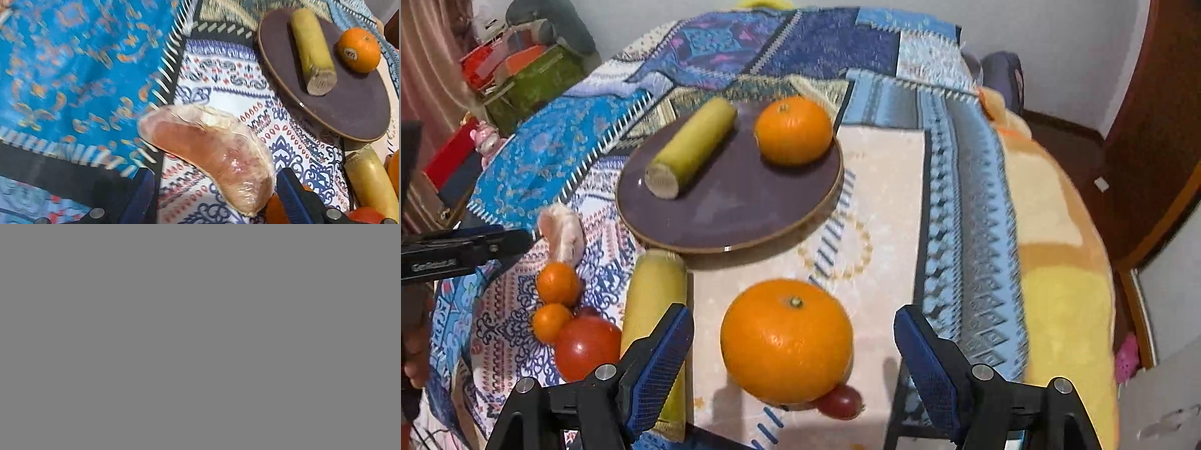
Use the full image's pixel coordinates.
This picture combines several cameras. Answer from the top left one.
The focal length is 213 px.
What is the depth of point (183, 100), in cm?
17.0
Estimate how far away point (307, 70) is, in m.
0.18
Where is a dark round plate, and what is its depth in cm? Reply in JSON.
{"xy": [353, 107], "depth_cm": 20.4}
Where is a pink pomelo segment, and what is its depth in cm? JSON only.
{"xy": [212, 149], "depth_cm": 14.2}
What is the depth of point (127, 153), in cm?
12.7
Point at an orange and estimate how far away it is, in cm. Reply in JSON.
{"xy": [359, 48], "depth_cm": 20.5}
